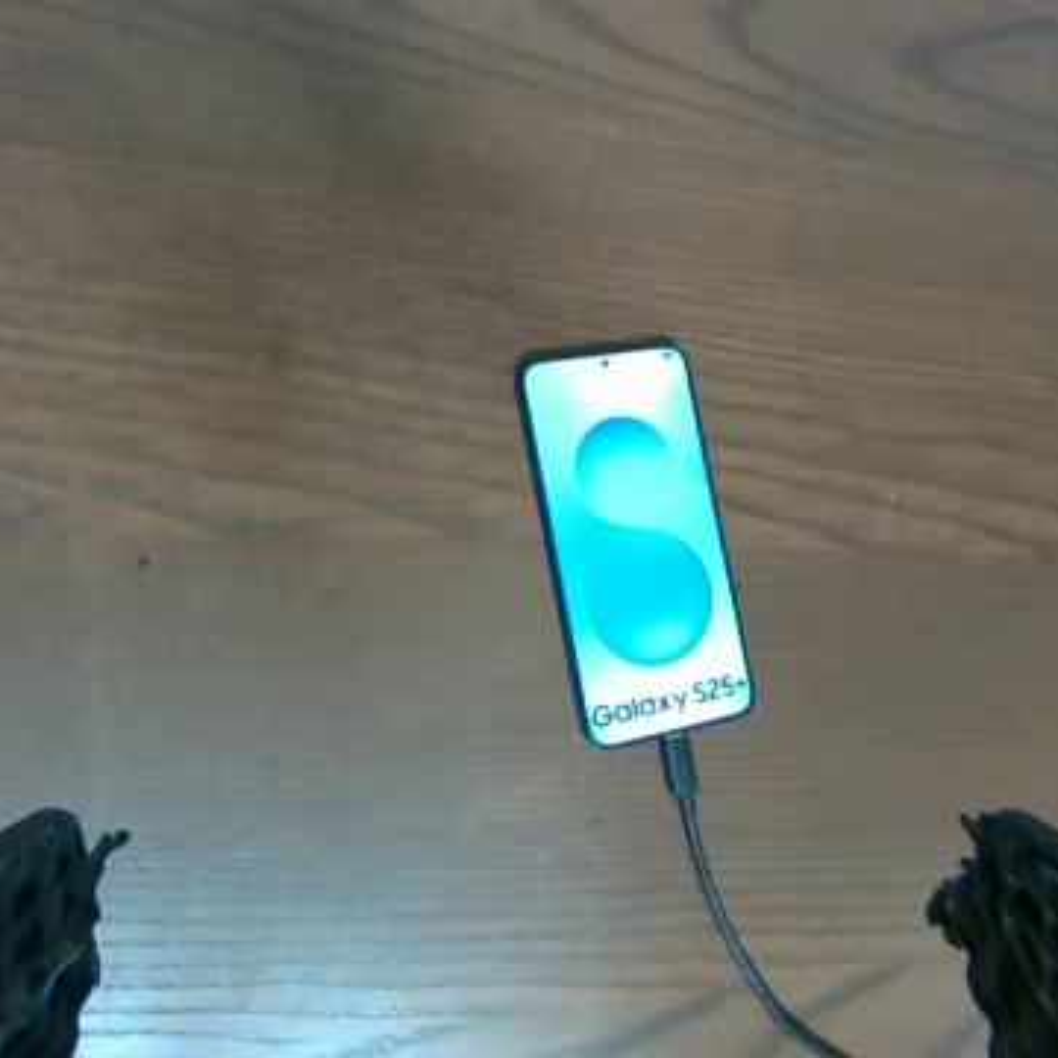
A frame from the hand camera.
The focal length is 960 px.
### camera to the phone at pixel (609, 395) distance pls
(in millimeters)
391mm

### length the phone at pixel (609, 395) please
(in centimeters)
16.0cm

